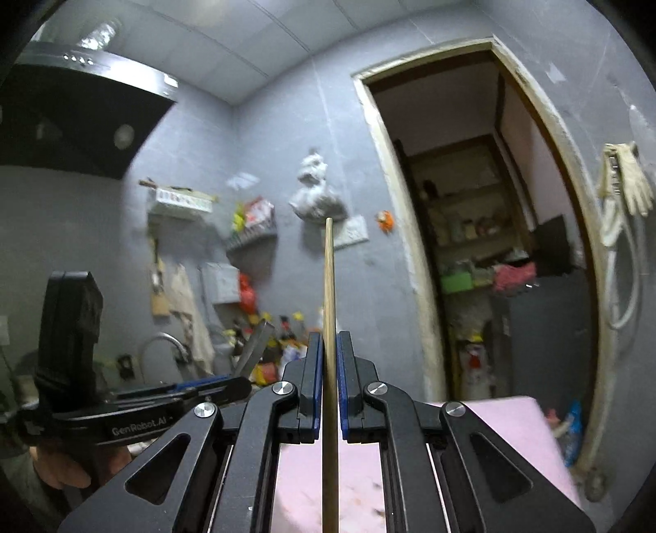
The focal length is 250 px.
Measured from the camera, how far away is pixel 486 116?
1.447m

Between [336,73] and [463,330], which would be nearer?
[336,73]

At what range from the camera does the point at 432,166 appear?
193.7cm

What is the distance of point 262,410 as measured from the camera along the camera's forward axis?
6.8 cm

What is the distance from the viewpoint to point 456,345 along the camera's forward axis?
1.708 meters

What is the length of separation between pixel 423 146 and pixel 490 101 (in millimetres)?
756

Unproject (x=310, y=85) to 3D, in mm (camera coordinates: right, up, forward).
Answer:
(-73, 942, 1004)

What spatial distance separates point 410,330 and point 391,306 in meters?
0.104

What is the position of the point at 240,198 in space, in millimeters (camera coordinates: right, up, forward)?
(-436, 385, 1203)

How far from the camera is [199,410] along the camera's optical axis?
0.065 metres

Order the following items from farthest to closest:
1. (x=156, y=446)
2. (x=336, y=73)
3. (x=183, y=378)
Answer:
(x=336, y=73)
(x=183, y=378)
(x=156, y=446)

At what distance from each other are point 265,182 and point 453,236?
1516 mm

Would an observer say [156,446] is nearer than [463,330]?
Yes

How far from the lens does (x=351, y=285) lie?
89.5 centimetres

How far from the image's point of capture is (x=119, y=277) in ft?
2.106

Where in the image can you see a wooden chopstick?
(329, 279)

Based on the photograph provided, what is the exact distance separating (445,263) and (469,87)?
55.99 inches

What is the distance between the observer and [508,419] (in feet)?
0.987
